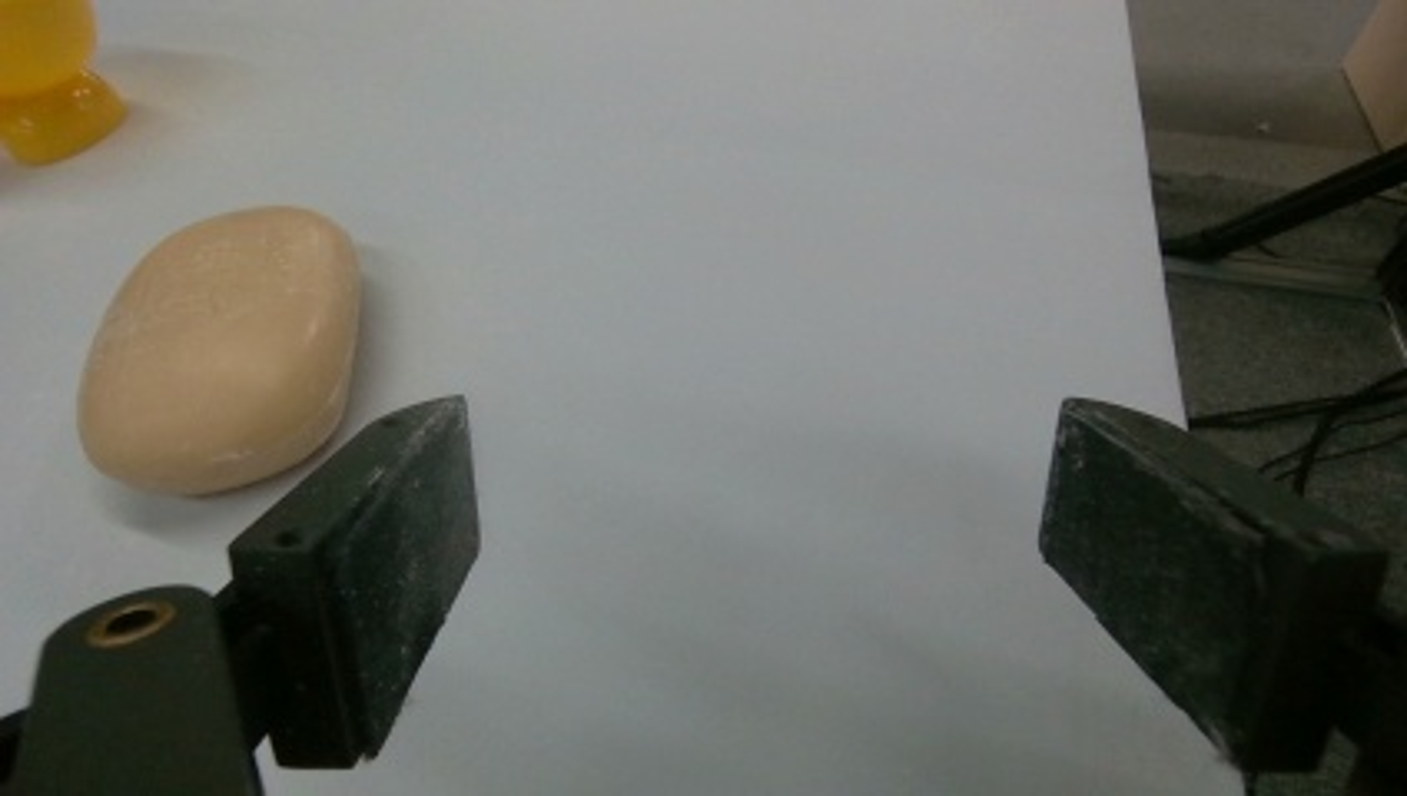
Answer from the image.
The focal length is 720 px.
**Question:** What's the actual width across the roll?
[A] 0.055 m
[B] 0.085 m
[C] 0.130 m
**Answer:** [A]

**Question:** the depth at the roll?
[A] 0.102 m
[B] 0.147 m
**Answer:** [B]

